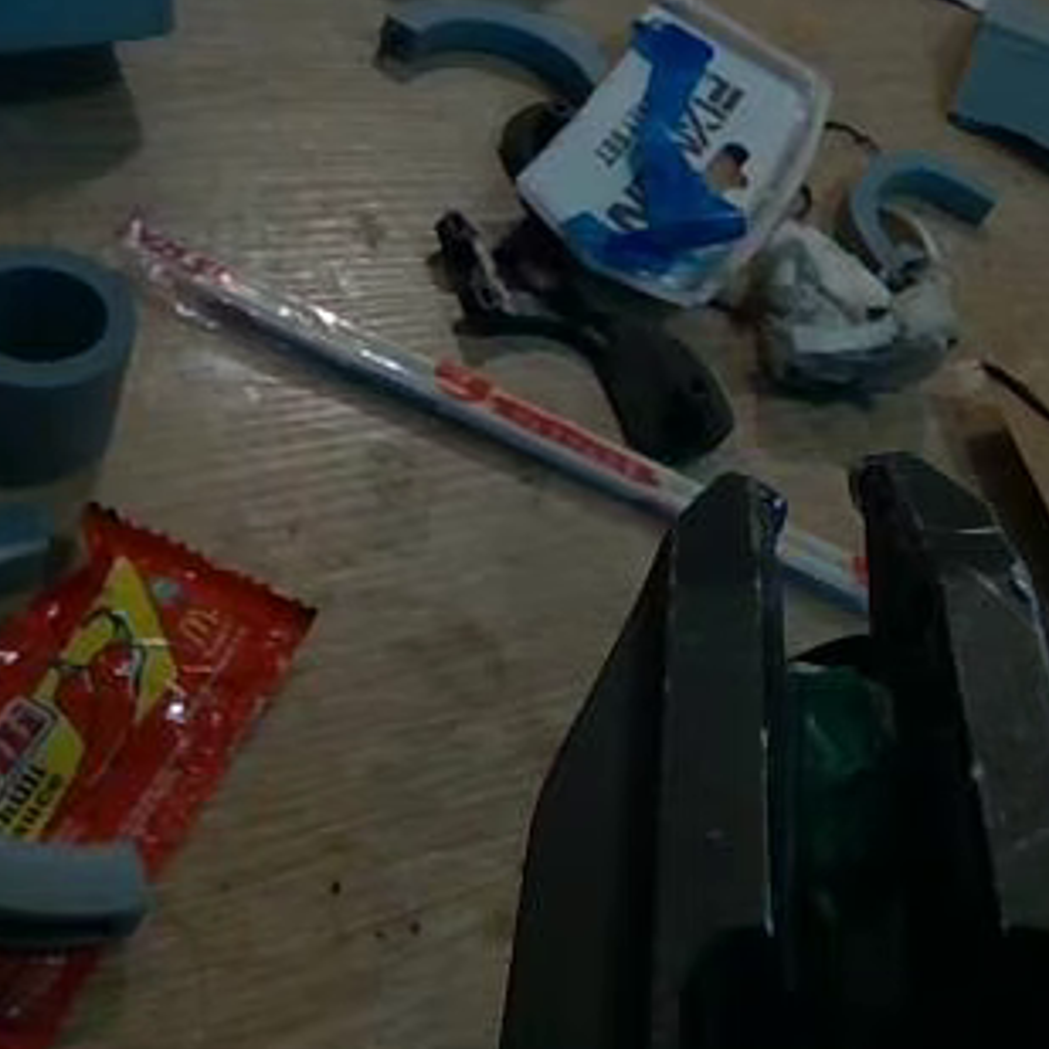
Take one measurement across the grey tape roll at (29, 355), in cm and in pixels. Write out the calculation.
Physical span: about 3.6 cm
Endpoints: (20, 482), (38, 248)
Span in the image = sqrt((38 - 20)^2 + (482 - 248)^2) = 235 px
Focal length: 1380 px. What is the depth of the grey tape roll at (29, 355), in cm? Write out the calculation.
Depth = focal length * physical span / span in the image = 1380 * 3.6 / 235 = 21.1 cm
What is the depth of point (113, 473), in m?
0.22
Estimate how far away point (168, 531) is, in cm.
21.8
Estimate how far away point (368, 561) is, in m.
0.23
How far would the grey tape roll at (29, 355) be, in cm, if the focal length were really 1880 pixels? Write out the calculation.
Depth = focal length * physical span / span in the image = 1880 * 3.6 / 235 = 28.8 cm
